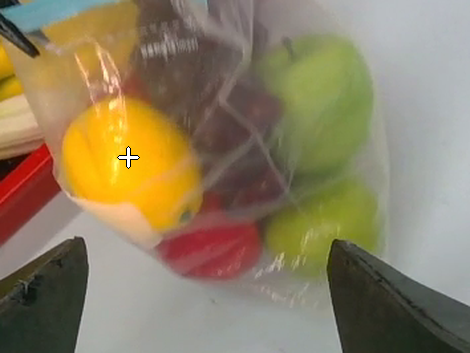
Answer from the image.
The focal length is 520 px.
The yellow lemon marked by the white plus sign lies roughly 0.114m from the fingertips.
